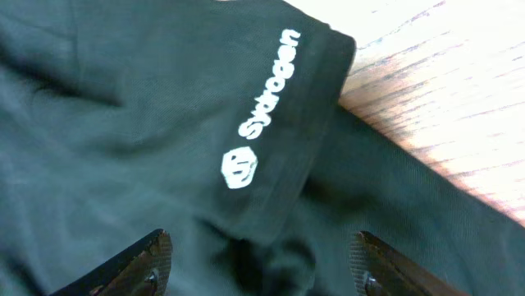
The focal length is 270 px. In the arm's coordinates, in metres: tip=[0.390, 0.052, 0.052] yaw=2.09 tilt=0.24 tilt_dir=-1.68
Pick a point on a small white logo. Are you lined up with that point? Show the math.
Small white logo: pixel (239, 159)
Where the gripper would land: (279, 184)
Error right in the image ~ -0.022 m
Error up in the image ~ 0.012 m
Image right, in the arm's axes = (cos(yaw), sin(yaw)) = (cos(2.09), sin(2.09)) = (-0.496, 0.868)
Image up, in the arm's axes = (-sin(yaw), cos(yaw)) = (-0.868, -0.496)
Move = error right * image right + error up * image up = -0.022 * (-0.496, 0.868) + 0.012 * (-0.868, -0.496) = (0.000, -0.025) m
New position = tip + move = (0.390, 0.052) + (0.000, -0.025) = (0.390, 0.027) m
Distance to move = sqrt(0.000**2 + (-0.025)**2) = 0.025 m
Lined up (within 0.02 m)? 0.025 >= 0.02, so no
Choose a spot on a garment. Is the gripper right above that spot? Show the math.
Garment: pixel (159, 90)
Where the gripper would land: (279, 184)
Error right in the image ~ -0.070 m
Error up in the image ~ 0.049 m
Image right, in the arm's axes = (cos(yaw), sin(yaw)) = (cos(2.09), sin(2.09)) = (-0.496, 0.868)
Image up, in the arm's axes = (-sin(yaw), cos(yaw)) = (-0.868, -0.496)
Move = error right * image right + error up * image up = -0.070 * (-0.496, 0.868) + 0.049 * (-0.868, -0.496) = (-0.008, -0.085) m
New position = tip + move = (0.390, 0.052) + (-0.008, -0.085) = (0.382, -0.033) m
Distance to move = sqrt((-0.008)**2 + (-0.085)**2) = 0.085 m
Lined up (within 0.02 m)? 0.085 >= 0.02, so no
